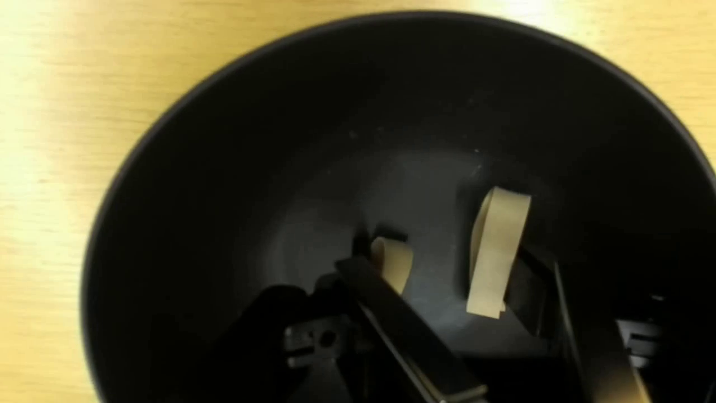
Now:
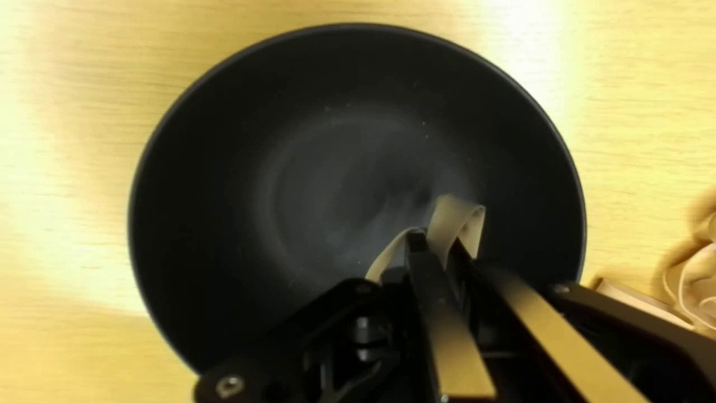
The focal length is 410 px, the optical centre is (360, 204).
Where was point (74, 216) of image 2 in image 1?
[16, 277]
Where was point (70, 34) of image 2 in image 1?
[3, 61]
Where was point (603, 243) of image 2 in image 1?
hidden
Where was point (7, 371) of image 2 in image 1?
out of view
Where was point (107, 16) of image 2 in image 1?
[47, 38]
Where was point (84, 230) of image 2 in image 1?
[29, 293]
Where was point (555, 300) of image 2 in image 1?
on the gripper
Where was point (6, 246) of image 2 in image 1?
out of view
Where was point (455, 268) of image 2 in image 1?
on the gripper
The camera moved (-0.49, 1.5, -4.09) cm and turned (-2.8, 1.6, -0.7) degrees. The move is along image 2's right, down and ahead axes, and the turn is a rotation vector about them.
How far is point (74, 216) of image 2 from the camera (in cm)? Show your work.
Same point in image 1: (16, 277)
Lens distortion: small
With the camera's turn undone = (16, 277) rotated by (2.8, -1.6, 0.7) degrees = (-2, 254)
Shift in x = -2 - 74 = -76 px
Pixels from centre = -2 - 360 = -362 px
Depth = (focal length × move right - pixels from centre × move ahead) / shift = (410 × (-0.49) - (-362) × (-4.09)) / (-76) = (-200.9 - 1480.58) / (-76) = -1681.48 / (-76) = 22.1 cm
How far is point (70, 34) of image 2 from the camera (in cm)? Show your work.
Same point in image 1: (3, 61)
Lens distortion: small
With the camera's turn undone = (3, 61) rotated by (2.8, -1.6, 0.7) degrees = (-23, 29)
Shift in x = -23 - 70 = -93 px
Pixels from centre = -23 - 360 = -383 px
Depth = (focal length × move right - pixels from centre × move ahead) / shift = (410 × (-0.49) - (-383) × (-4.09)) / (-93) = (-200.9 - 1566.47) / (-93) = -1767.37 / (-93) = 19.0 cm
